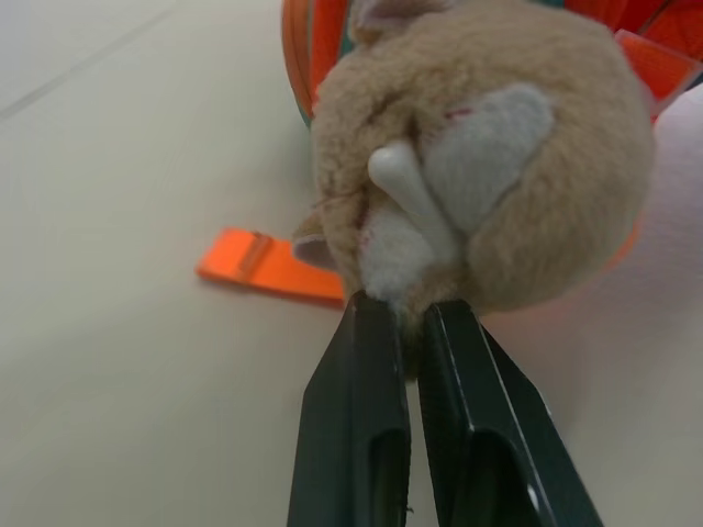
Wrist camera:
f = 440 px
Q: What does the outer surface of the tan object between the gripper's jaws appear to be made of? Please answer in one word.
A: Plush
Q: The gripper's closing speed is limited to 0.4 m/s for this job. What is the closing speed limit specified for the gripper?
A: 0.4 m/s
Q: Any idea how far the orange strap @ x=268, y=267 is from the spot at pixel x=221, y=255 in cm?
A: approx 1.9 centimeters
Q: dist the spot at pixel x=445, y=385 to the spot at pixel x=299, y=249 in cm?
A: Somewhere around 6.3 centimeters.
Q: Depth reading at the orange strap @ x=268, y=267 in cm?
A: Roughly 15.8 centimeters.
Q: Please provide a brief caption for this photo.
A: Gripper holding a tan plush toy
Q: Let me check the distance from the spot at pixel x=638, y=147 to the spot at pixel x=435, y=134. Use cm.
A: About 3.6 centimeters apart.
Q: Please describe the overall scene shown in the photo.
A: Two dark gripper jaws extend from the bottom of the view and pinch a fuzzy tan toy with white patches. Behind it are bright orange items, including a flat strip lying on a pale surface.
